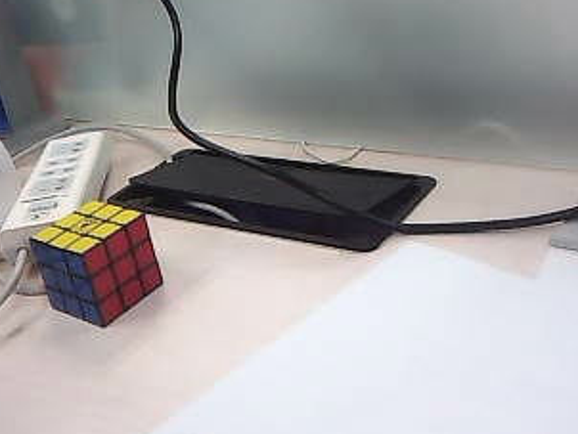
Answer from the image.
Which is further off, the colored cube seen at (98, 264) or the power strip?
The power strip is farther.

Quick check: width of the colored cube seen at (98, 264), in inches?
3.0 inches, roughly.

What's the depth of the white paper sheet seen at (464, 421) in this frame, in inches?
It's roughly 17.2 inches from the lens.

